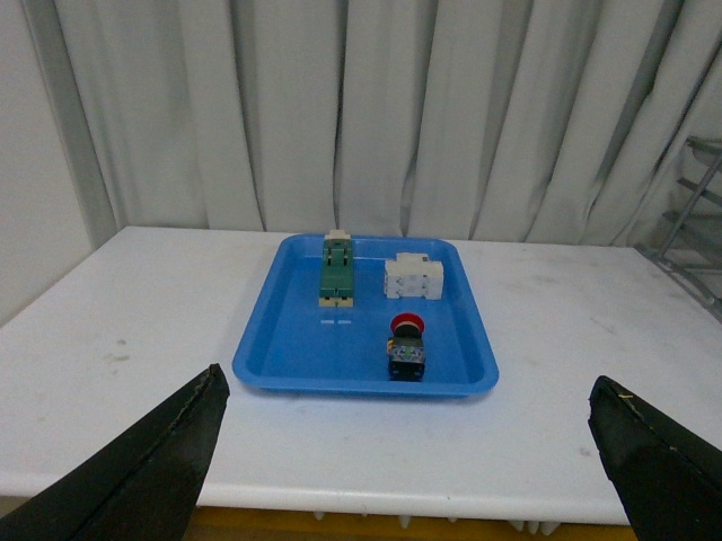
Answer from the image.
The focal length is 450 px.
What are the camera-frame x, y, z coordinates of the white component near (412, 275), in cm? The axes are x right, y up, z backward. 6.8, 0.2, -59.1
